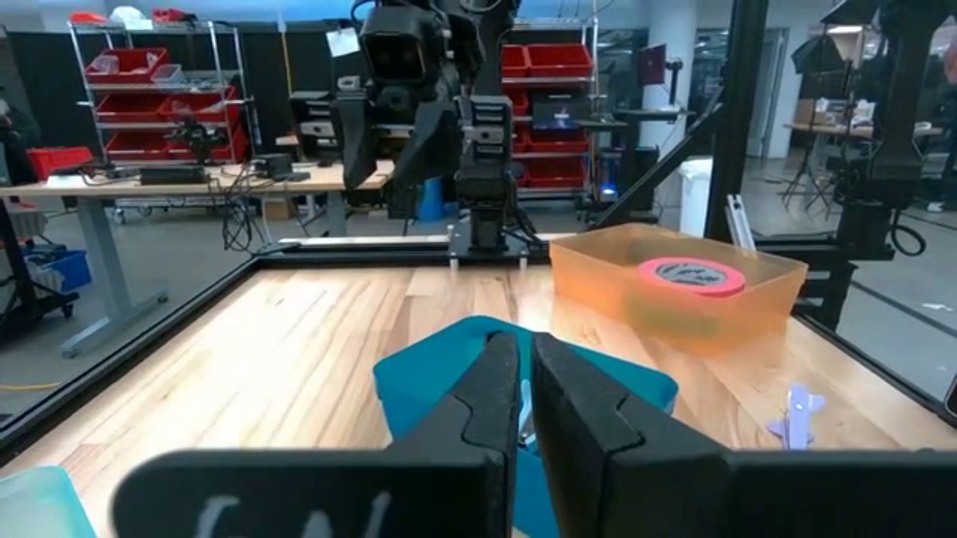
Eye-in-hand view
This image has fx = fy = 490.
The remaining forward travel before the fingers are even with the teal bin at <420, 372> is 23.0 cm.
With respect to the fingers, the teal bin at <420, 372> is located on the left.
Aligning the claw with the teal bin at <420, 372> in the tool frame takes 5.9 cm left and 14.5 cm down.
